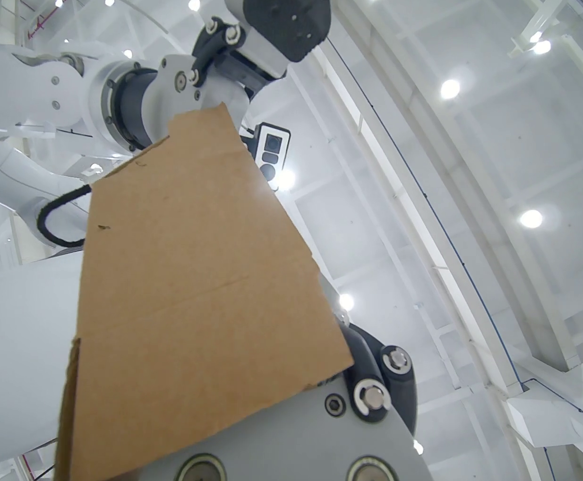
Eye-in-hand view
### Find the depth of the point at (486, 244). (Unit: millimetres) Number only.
4132

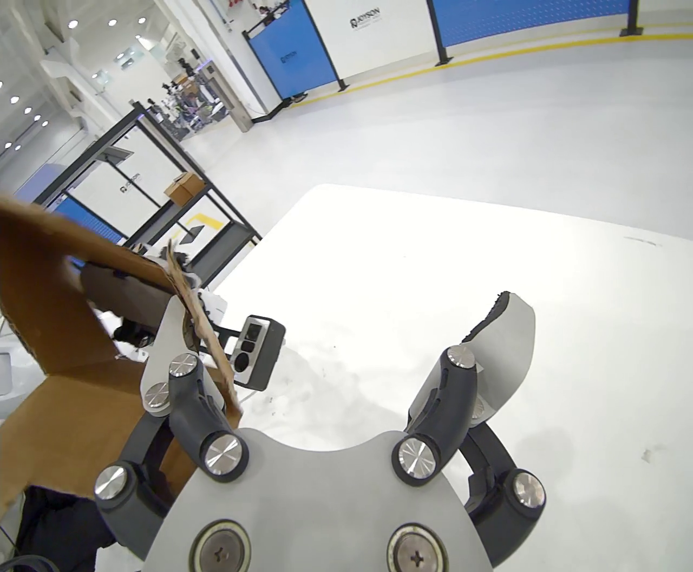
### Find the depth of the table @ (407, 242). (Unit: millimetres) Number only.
432

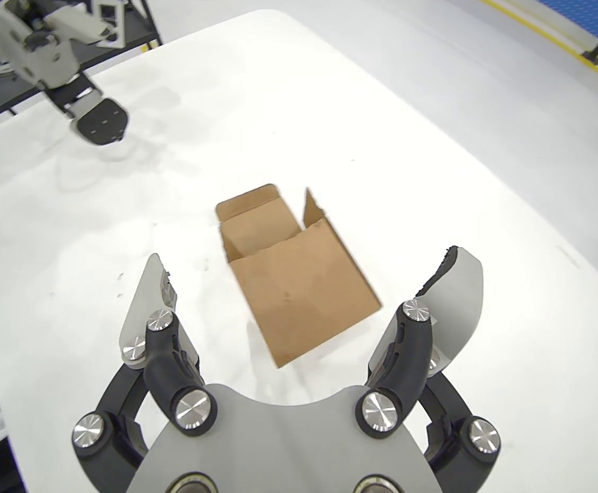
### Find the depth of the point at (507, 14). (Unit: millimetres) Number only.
1750

